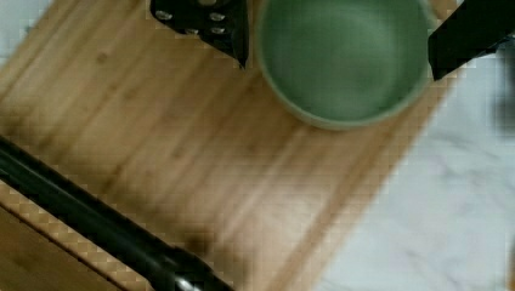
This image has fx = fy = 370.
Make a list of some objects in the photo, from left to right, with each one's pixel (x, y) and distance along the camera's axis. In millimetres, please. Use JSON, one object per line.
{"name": "wooden board", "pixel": [28, 261], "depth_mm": 240}
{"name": "black metal bar", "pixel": [165, 267], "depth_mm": 212}
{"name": "wooden board", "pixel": [193, 147], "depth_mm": 293}

